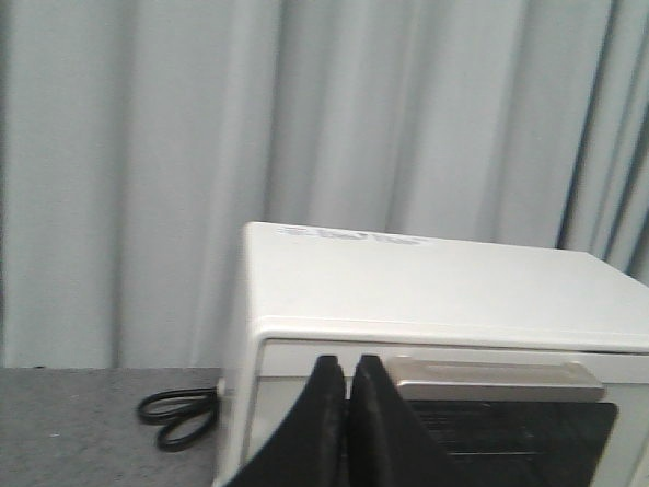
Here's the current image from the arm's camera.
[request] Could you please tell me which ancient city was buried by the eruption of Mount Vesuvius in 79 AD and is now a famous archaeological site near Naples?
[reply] Pompeii
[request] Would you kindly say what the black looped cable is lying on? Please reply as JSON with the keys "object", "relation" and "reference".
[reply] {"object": "black looped cable", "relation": "on", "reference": "dark grey surface"}
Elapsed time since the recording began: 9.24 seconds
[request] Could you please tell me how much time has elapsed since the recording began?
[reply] The elapsed time is 9.24 seconds.
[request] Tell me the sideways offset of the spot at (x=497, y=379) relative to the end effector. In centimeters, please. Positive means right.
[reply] 9.0
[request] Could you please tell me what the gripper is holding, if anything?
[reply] The gripper does not appear to be holding anything.
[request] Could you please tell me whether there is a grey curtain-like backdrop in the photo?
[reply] Yes, there is.
